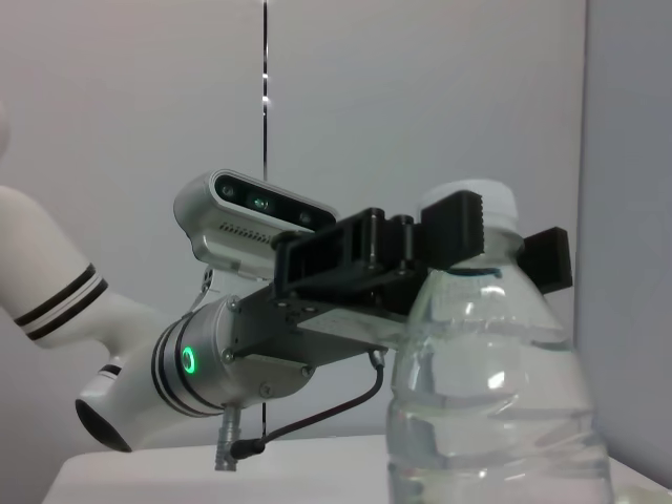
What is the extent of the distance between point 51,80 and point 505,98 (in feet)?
1.73

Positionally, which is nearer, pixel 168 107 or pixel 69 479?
pixel 69 479

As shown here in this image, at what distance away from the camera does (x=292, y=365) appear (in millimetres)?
328

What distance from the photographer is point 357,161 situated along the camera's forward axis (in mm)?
772

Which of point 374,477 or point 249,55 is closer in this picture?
point 374,477

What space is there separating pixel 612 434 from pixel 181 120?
62.5 cm

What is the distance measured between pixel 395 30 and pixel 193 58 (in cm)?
24.0

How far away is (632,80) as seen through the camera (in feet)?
2.36

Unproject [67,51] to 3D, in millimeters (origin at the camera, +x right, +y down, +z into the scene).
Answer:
(-301, -221, 702)

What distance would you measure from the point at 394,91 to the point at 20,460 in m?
0.60

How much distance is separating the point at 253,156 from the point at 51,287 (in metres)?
0.38

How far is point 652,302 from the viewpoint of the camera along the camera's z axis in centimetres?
69.0

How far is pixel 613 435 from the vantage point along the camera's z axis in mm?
759

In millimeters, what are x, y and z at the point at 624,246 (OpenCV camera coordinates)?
(322, -8, 735)

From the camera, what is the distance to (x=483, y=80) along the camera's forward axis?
78.9 cm

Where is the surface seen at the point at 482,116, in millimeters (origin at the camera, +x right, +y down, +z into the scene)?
(173, -171, 793)

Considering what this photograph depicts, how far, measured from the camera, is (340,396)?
79.7 cm

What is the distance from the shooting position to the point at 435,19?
0.77m

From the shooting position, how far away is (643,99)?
701 mm

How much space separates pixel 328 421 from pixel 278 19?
489 millimetres
